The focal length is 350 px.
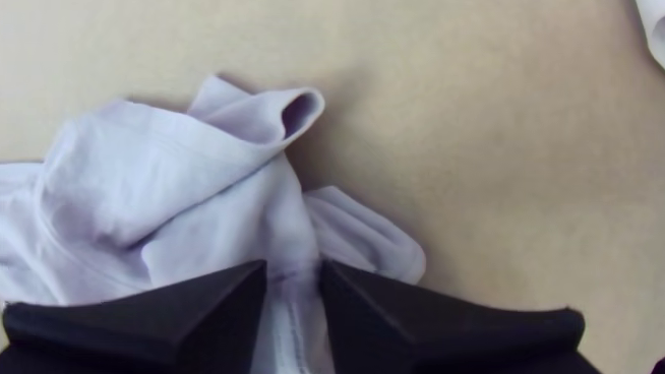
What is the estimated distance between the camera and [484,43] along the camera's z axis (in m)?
0.127

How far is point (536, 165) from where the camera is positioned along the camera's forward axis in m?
0.128

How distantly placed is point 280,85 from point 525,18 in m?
0.115

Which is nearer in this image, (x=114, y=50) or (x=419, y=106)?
(x=419, y=106)

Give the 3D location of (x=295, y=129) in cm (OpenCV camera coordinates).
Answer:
(-1.4, -2.3, 13.6)

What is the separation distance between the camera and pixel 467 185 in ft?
0.448

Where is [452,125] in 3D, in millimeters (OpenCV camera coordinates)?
(49, -25, 135)

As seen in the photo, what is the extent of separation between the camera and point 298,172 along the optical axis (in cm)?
15.3

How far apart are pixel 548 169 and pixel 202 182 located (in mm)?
142

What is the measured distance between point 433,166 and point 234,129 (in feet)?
0.271

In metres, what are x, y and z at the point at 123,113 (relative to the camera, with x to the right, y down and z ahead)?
(-0.102, -0.036, 0.147)

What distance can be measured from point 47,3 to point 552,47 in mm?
361

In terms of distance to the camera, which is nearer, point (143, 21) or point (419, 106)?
point (419, 106)

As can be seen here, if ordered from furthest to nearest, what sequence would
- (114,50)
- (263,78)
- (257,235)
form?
(114,50) > (263,78) > (257,235)

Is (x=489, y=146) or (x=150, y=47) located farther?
(x=150, y=47)

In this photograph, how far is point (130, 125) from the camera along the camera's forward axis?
0.145 metres

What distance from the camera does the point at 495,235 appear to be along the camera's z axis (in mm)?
135

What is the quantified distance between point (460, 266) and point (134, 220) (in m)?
0.145

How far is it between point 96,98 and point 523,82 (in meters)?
0.237

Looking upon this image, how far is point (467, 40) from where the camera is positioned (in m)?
0.129

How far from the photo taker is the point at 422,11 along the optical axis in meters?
0.132

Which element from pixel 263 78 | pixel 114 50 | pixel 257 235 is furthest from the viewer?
pixel 114 50

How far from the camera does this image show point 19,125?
21.2 cm
